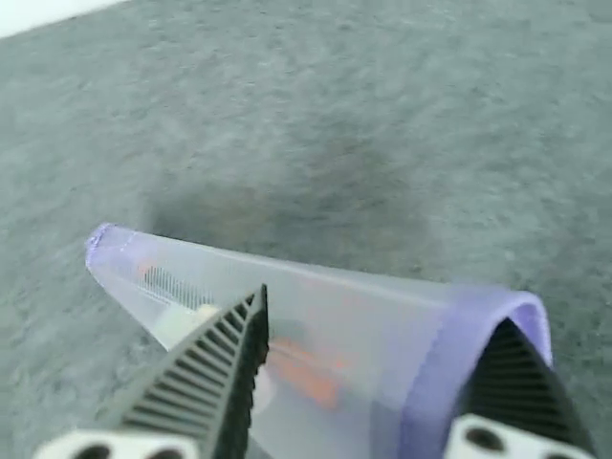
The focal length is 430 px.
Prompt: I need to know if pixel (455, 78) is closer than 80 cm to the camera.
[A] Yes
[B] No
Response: A

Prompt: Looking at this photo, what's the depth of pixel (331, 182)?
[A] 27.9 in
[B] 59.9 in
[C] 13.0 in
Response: C

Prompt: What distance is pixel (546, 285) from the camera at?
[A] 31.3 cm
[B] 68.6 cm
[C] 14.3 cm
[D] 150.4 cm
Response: A

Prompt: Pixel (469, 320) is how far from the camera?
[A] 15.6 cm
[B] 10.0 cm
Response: B

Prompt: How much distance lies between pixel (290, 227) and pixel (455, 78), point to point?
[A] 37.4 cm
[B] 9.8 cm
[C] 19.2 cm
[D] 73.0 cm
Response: C

